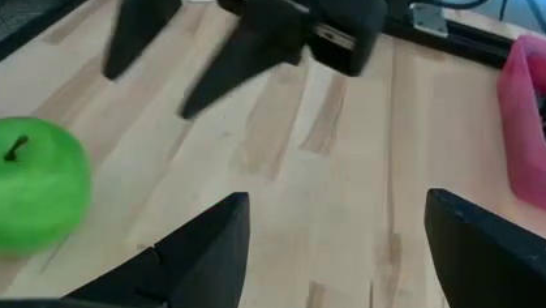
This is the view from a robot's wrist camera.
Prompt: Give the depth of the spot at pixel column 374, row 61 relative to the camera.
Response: roughly 53.4 centimetres

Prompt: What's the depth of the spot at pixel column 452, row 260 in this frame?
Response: roughly 8.9 centimetres

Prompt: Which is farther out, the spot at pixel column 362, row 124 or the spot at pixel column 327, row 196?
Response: the spot at pixel column 362, row 124

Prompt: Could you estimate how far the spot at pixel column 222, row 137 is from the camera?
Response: roughly 38.7 centimetres

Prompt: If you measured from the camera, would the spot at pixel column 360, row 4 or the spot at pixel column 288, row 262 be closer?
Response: the spot at pixel column 360, row 4

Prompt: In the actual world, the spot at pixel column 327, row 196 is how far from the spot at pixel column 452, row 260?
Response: roughly 27.0 centimetres

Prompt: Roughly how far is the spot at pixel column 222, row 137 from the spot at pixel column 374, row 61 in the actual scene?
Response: roughly 25.1 centimetres

